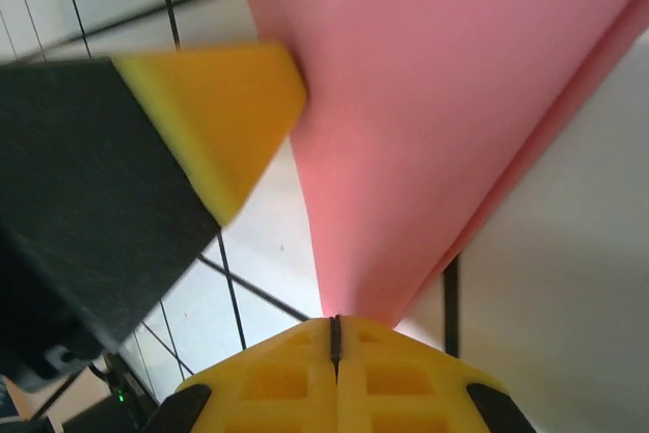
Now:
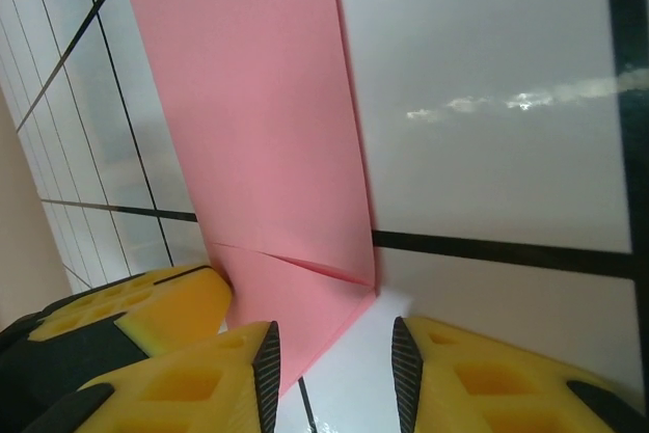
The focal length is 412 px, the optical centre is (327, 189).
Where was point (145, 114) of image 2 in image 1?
out of view
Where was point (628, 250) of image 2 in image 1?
out of view
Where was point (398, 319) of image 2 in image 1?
on the gripper
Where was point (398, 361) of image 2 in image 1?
on the gripper
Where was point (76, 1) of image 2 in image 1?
out of view
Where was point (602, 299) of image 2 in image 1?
out of view
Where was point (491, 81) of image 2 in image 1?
out of view
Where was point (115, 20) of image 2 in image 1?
out of view
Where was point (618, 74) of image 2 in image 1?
out of view
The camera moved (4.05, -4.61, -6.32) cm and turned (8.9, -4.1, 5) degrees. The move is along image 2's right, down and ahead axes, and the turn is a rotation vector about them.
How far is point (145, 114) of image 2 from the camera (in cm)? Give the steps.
Match in image 1: out of view, so can't triangulate
Depth ≈ 17.9 cm
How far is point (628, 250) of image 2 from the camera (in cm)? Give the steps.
Match in image 1: out of view, so can't triangulate
Depth ≈ 5.6 cm
